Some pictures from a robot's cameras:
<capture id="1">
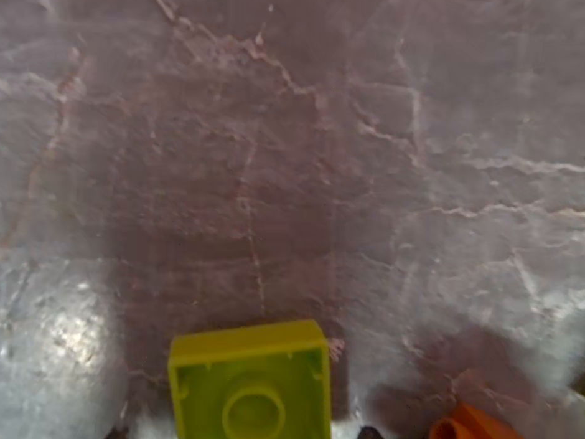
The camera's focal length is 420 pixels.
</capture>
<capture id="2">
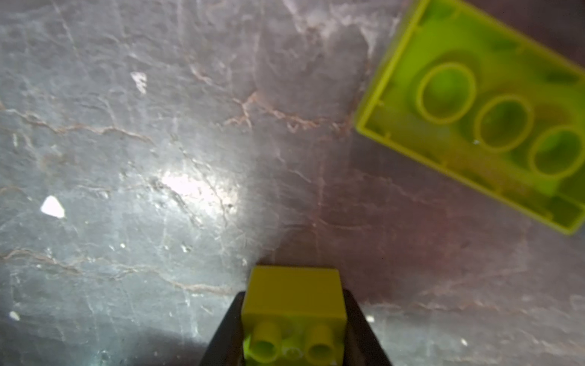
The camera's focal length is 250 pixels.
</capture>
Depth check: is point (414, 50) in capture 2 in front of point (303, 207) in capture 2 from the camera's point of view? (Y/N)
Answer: Y
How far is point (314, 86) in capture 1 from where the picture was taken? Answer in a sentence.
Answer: The camera is 0.087 meters from point (314, 86) in capture 1.
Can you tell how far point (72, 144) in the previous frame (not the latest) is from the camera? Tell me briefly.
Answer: Around 0.080 meters.
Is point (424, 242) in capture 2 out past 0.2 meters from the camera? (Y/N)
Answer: N
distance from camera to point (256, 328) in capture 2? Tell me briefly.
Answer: Estimated at 0.080 meters.
